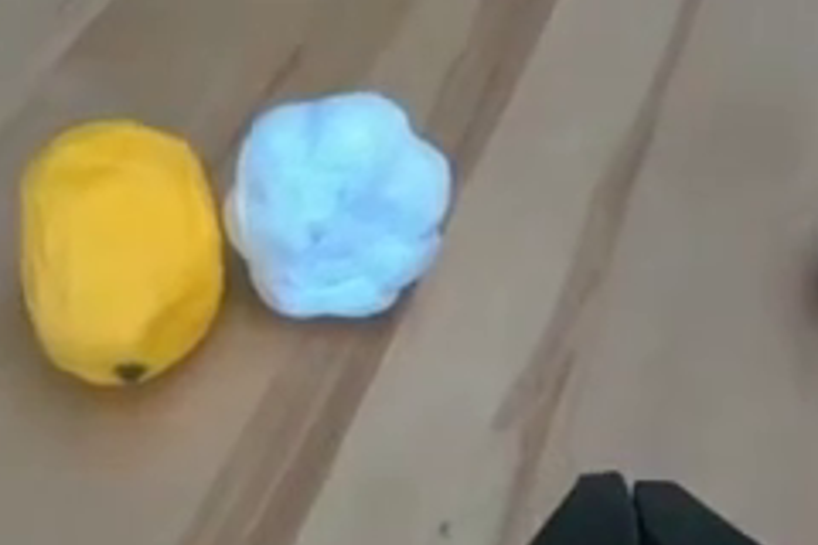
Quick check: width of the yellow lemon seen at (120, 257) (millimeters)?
Roughly 45 mm.
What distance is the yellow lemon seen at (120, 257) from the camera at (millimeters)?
The depth is 254 mm.
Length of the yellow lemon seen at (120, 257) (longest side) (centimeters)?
close to 6.4 cm
